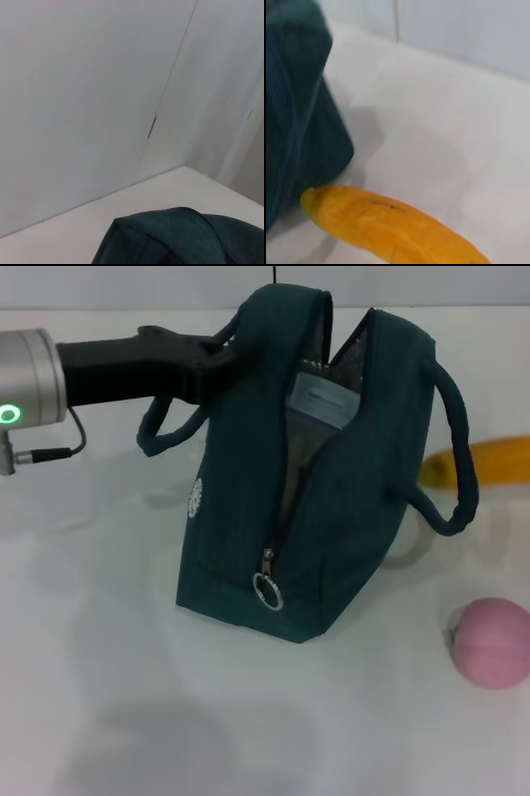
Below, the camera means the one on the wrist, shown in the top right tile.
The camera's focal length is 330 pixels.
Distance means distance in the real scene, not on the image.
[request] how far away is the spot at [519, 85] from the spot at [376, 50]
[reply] approx. 194 millimeters
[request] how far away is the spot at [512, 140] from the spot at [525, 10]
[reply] approx. 130 millimeters
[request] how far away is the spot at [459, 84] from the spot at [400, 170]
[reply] approx. 139 millimeters
